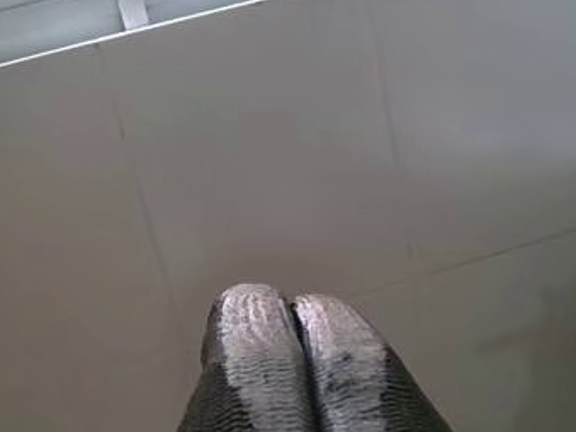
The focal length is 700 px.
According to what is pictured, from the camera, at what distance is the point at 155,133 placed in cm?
46.8

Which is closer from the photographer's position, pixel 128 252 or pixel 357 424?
pixel 357 424

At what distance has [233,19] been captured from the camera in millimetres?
465

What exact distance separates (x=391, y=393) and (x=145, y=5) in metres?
0.475

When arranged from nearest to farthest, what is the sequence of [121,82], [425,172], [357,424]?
1. [357,424]
2. [121,82]
3. [425,172]

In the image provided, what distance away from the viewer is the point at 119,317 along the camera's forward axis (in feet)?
1.610

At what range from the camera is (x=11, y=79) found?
0.439 metres

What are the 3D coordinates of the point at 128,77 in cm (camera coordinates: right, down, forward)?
(-10.6, -9.1, 45.6)

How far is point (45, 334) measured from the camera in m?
0.481

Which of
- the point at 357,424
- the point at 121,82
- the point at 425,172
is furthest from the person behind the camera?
the point at 425,172

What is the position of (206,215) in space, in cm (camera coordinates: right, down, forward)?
(-5.8, 0.0, 48.9)

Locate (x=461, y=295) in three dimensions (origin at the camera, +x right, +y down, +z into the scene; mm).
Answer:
(137, 64, 556)

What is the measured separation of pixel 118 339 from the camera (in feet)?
1.621

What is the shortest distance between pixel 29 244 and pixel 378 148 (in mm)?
255

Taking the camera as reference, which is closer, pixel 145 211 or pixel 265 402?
pixel 265 402

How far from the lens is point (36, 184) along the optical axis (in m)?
0.457

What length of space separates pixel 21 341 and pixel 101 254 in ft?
0.282

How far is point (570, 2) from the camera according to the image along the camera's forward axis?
0.520 meters

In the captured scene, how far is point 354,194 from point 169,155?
13.8 centimetres

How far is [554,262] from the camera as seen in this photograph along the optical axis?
57.0cm

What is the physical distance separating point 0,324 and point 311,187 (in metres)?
0.241

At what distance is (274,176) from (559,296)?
0.873 feet
